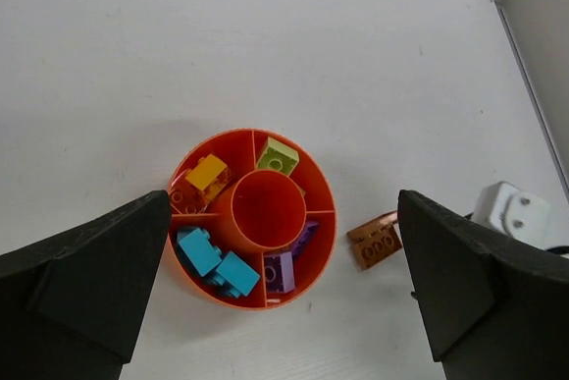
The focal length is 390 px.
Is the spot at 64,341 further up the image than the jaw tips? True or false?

False

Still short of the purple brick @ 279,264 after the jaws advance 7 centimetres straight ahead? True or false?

False

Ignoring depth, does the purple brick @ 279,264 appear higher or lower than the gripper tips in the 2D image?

Lower

